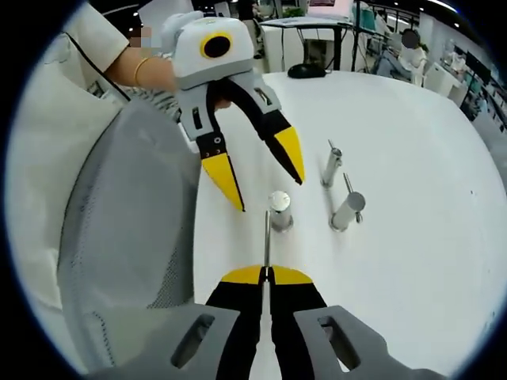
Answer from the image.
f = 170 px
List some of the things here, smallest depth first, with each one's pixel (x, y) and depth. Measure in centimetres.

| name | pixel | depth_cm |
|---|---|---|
| silver metal cylinder | [355, 203] | 13.1 |
| silver metal cylinder | [281, 217] | 15.6 |
| silver metal cylinder | [334, 159] | 16.5 |
| black computer mouse | [306, 70] | 35.7 |

